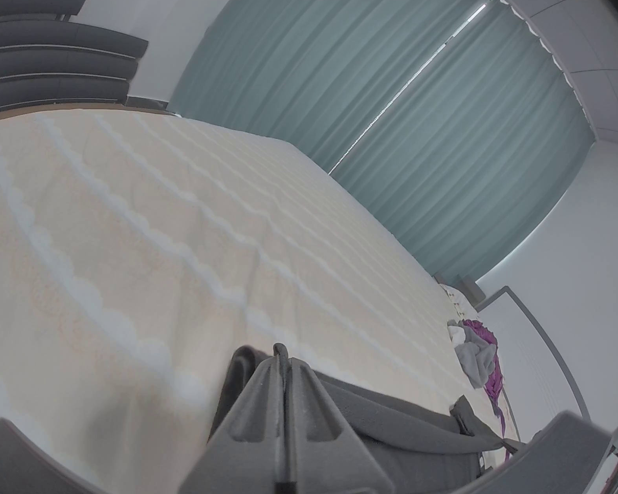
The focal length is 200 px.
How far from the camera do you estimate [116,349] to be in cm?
7.2

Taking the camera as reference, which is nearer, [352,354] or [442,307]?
[352,354]

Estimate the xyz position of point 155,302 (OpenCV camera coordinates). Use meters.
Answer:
(-0.099, 0.036, 0.107)

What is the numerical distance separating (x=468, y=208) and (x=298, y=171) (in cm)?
159.4

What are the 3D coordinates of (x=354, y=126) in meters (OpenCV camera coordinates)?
(0.351, -0.891, 1.391)

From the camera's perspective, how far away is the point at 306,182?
64.1 cm

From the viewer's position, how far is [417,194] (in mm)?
1501

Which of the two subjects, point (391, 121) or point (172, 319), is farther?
point (391, 121)

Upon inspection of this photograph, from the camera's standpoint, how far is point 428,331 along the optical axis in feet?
1.528

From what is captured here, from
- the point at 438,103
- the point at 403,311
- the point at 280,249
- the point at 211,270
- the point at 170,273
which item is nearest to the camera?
the point at 170,273

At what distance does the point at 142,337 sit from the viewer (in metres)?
0.087

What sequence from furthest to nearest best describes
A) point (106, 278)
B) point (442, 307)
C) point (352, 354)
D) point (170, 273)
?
point (442, 307) → point (352, 354) → point (170, 273) → point (106, 278)

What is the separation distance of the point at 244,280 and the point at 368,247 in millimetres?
461

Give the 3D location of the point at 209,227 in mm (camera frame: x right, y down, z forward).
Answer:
(-103, -21, 195)

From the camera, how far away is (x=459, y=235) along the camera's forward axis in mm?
1566

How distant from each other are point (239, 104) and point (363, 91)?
0.988 meters

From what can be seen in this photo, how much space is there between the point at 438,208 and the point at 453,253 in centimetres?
44.3

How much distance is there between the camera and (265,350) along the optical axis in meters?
0.143

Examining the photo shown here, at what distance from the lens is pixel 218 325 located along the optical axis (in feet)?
0.427

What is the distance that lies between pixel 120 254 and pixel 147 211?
0.060m

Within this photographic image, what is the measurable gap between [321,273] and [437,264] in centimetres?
179.1

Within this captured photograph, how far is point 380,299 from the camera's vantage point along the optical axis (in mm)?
376

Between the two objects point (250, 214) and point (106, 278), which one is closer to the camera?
point (106, 278)
